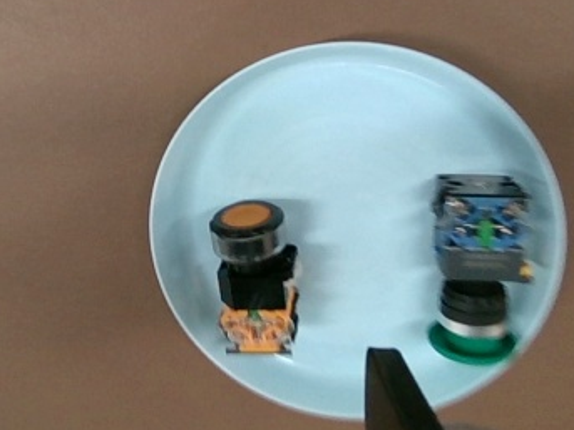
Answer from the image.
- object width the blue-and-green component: 3.6 centimeters
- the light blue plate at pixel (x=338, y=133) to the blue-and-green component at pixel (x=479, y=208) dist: 6.8 centimeters
